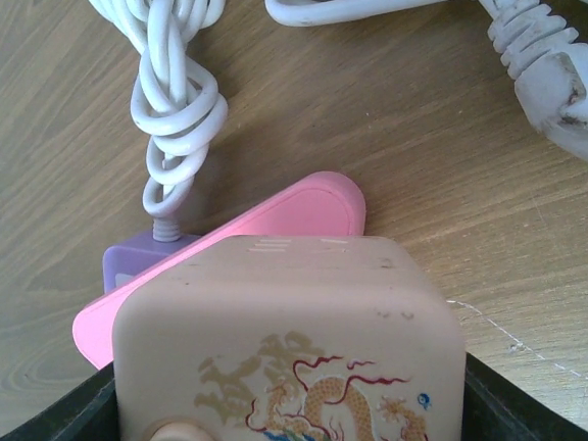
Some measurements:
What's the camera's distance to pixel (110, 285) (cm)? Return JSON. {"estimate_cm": 19.5}
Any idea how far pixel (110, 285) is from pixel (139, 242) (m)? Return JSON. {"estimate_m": 0.025}
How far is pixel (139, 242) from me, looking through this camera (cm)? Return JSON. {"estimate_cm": 19.9}
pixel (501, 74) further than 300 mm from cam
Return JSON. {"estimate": false}
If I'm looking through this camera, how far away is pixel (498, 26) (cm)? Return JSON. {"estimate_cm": 10.8}
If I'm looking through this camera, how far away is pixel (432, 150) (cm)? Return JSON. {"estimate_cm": 14.7}
